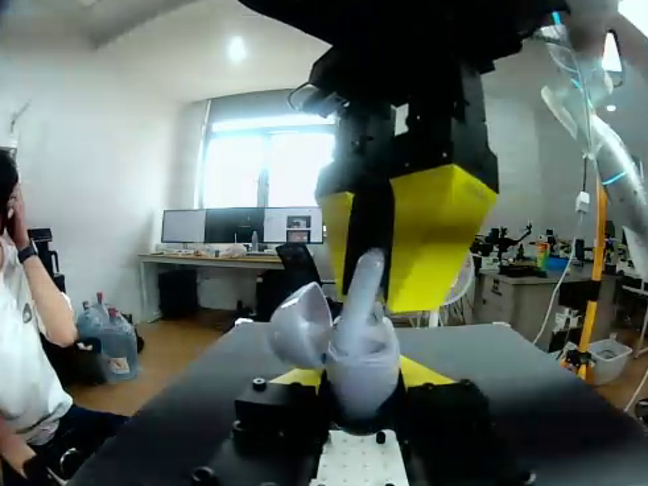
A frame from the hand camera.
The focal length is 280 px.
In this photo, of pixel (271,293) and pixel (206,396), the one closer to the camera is pixel (206,396).
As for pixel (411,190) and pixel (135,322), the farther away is pixel (135,322).
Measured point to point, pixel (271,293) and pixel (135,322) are 5 ft apart.
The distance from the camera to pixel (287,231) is 9 ft.
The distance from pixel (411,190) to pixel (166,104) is 11 ft.
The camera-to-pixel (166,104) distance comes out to 8 ft.
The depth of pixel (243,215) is 9 ft.
